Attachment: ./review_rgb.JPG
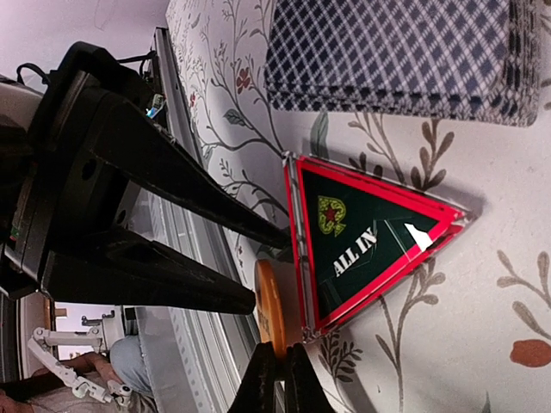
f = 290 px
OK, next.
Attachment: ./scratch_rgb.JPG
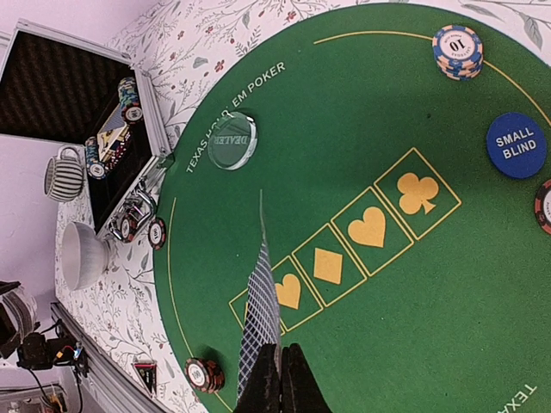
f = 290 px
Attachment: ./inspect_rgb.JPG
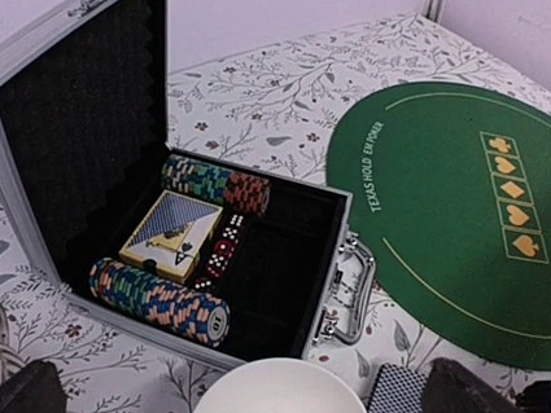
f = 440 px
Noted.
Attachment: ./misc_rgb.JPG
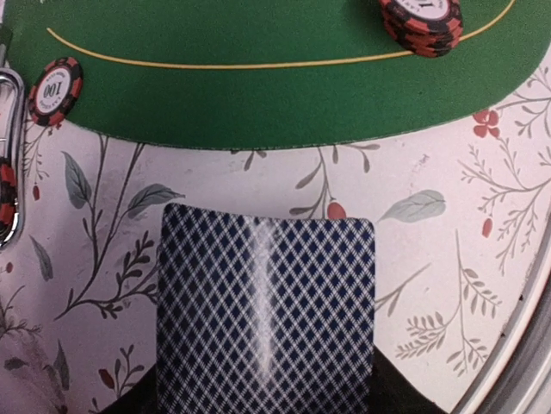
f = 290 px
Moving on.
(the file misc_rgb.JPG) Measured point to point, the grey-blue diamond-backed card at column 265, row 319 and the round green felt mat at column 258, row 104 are 81 mm apart.
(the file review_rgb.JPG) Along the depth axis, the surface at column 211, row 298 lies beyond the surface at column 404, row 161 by 30 mm.
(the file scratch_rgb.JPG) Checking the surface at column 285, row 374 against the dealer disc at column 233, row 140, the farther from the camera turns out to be the dealer disc at column 233, row 140.
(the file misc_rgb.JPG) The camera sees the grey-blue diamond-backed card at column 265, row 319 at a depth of 67 mm.
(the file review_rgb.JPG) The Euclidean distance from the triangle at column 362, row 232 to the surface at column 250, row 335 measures 113 mm.
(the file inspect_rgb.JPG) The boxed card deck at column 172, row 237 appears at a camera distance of 394 mm.
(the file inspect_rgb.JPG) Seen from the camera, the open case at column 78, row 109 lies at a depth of 284 mm.
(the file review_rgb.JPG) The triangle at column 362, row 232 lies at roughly 80 mm from the camera.
